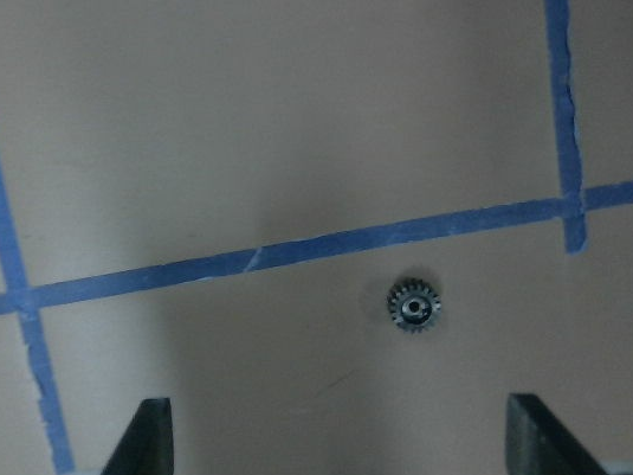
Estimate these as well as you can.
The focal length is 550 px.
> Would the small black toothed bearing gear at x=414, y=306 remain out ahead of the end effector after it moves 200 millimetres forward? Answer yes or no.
No.
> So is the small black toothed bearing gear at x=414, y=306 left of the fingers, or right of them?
I'm going with right.
